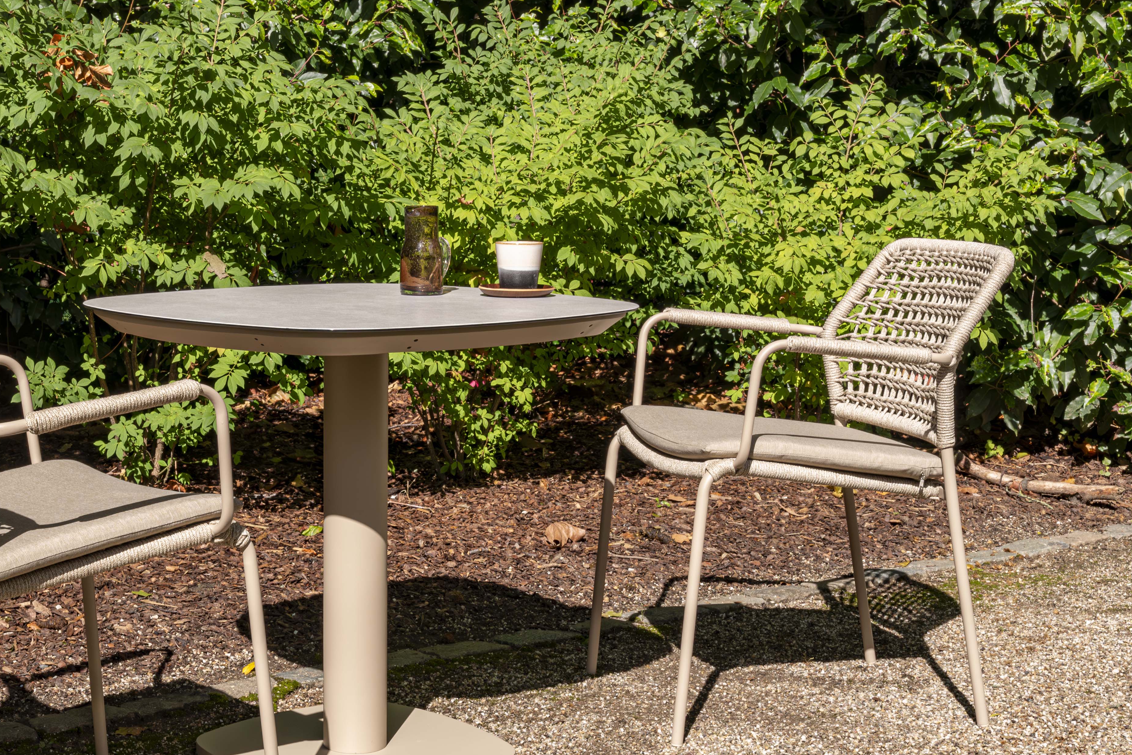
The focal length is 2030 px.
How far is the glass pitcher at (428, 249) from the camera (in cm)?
348.2
